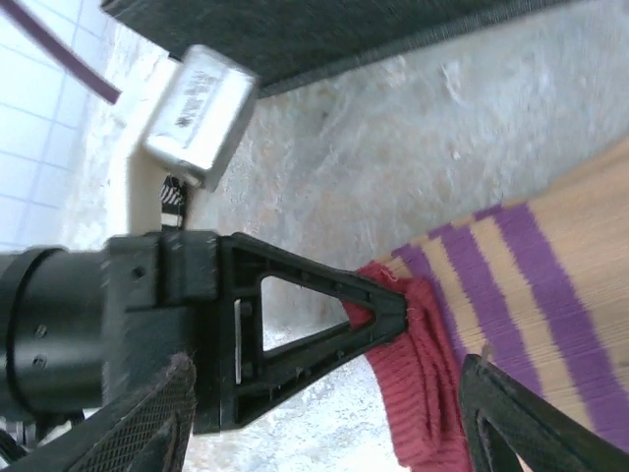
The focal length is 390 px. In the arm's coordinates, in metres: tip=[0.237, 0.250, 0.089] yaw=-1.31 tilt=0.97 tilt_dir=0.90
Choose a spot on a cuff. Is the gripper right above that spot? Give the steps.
Cuff: pixel (423, 374)
Where the gripper would land: (453, 364)
Offset right in the picture: about -0.011 m
Offset up in the picture: about -0.004 m
Picture right, in the arm's axes = (cos(yaw), sin(yaw)) = (cos(-1.31), sin(-1.31)) = (0.258, -0.966)
Picture up, in the arm's axes = (-sin(yaw), cos(yaw)) = (0.966, 0.258)
Move = offset right * picture right + offset up * picture up = -0.011 * (0.258, -0.966) + (-0.004) * (0.966, 0.258) = (-0.007, 0.010) m
New position = tip + move = (0.237, 0.250) + (-0.007, 0.010) = (0.230, 0.260) m
Distance to move = sqrt((-0.007)^2 + 0.010^2) = 0.012 m
Lined up (within 0.02 m)? 0.012 < 0.02, so yes
